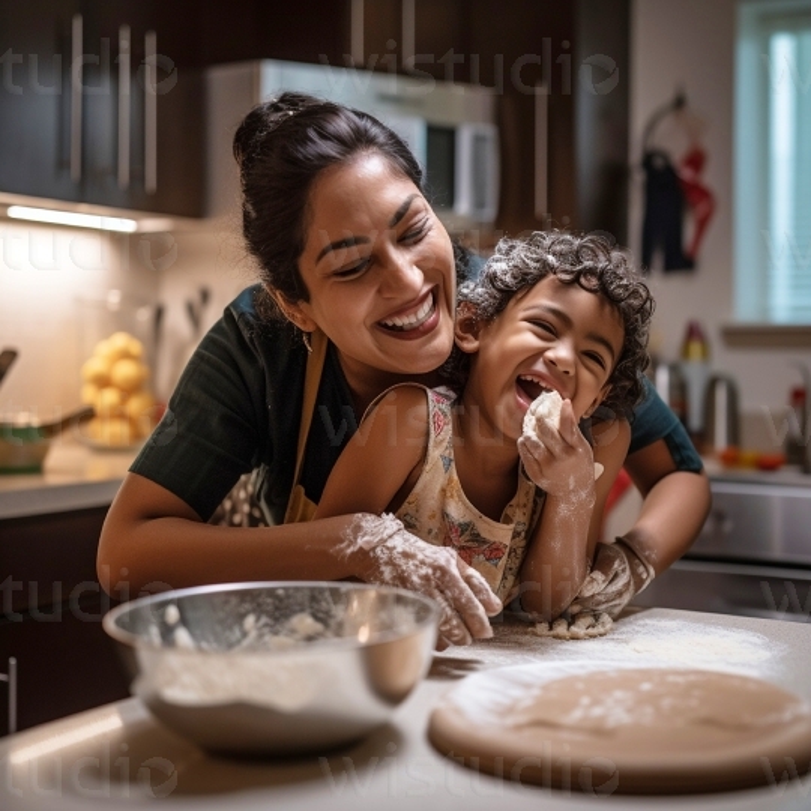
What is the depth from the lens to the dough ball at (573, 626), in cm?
108.6
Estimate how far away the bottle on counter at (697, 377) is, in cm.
307.6
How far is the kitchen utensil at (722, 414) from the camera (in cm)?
302.7
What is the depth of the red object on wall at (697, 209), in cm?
310.4
